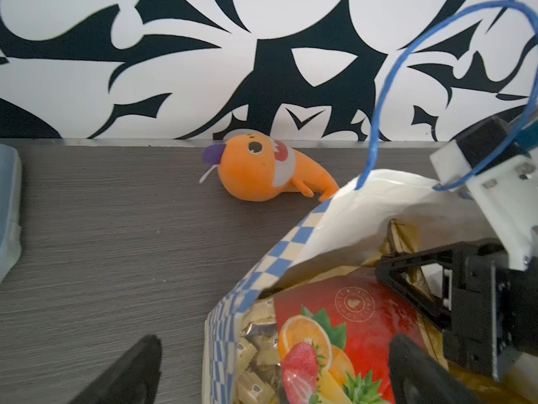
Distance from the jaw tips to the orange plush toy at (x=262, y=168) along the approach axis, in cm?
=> Approximately 28.6 cm.
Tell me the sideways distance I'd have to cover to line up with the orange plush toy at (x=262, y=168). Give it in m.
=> Probably 0.011 m left.
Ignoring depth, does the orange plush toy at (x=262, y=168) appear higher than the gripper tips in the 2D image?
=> Yes.
